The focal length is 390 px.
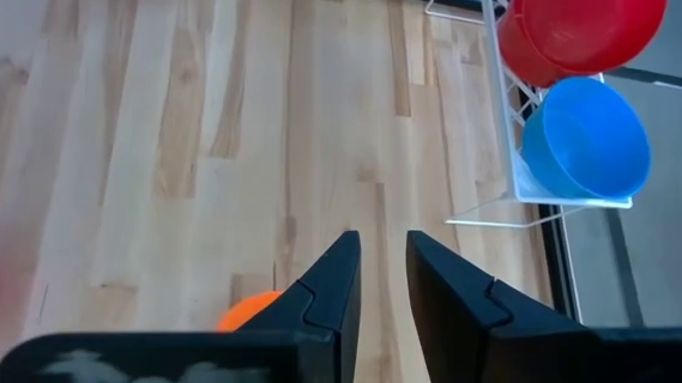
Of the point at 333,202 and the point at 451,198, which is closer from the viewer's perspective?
the point at 333,202

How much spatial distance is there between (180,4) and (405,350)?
1.640 ft

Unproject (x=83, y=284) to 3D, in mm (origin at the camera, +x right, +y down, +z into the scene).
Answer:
(-247, 89, 382)

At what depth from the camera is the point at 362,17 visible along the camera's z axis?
21.88 inches

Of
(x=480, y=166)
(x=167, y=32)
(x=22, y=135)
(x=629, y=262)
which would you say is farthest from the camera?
(x=629, y=262)

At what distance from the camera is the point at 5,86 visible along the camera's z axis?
1.362 feet

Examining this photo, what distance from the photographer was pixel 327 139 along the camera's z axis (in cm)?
48.8

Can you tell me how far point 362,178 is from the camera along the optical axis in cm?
48.5

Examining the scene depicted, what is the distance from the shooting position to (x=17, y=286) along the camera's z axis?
0.369 m

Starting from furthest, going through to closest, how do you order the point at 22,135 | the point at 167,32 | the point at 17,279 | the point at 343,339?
the point at 167,32 > the point at 22,135 > the point at 17,279 > the point at 343,339

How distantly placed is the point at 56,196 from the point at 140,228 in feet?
0.280

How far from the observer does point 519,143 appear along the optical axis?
0.406 metres

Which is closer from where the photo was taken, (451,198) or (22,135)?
(22,135)

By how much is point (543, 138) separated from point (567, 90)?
0.068 meters

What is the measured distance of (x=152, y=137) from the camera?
43.7 cm

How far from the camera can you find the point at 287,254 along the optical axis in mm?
437

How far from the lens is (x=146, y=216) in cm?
41.3

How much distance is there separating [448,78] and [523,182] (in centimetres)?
25.8

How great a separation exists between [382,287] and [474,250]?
133 mm

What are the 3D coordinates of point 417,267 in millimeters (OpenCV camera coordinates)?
(18, 18, 93)

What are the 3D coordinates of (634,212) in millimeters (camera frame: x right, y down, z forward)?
(1340, 96, 1716)

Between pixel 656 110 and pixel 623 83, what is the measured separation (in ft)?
0.740

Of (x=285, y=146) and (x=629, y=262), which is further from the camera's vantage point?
(x=629, y=262)
